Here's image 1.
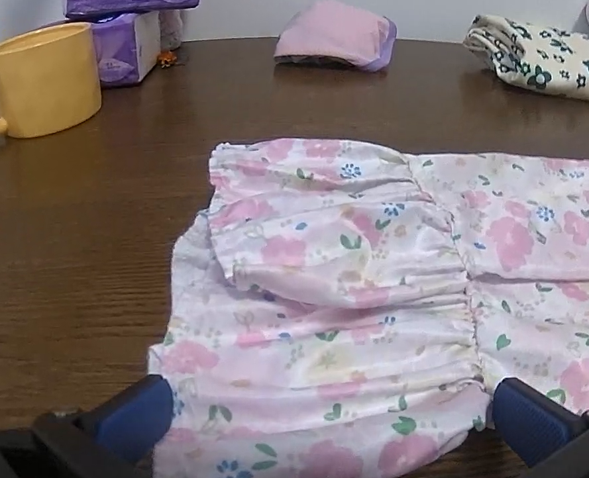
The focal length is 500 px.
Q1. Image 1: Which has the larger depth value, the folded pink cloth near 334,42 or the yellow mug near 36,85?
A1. folded pink cloth

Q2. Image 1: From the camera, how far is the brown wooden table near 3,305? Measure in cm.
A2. 19.7

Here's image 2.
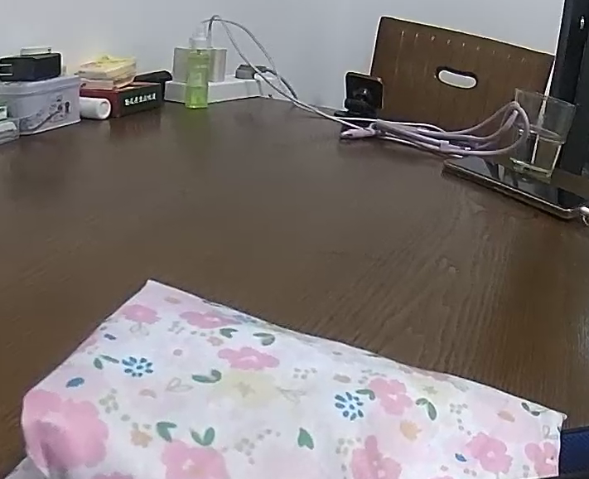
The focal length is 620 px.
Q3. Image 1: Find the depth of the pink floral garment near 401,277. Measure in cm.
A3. 18.0

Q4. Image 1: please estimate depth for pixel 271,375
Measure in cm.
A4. 15.6

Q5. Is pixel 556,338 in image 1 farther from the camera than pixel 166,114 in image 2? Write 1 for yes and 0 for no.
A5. 0

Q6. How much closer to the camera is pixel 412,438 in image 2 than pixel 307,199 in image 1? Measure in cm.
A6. 3.1

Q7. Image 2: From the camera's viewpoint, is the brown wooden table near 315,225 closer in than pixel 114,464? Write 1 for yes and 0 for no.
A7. 0

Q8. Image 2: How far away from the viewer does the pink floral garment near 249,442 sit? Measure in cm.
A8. 15.1

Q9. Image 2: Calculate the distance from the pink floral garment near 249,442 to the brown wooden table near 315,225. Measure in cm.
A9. 31.2

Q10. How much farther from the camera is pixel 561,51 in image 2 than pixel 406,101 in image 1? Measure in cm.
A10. 105.3

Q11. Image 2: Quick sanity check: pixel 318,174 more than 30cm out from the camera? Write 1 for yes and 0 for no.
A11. 1

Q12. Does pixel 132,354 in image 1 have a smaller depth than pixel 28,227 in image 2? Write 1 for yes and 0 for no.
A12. 1

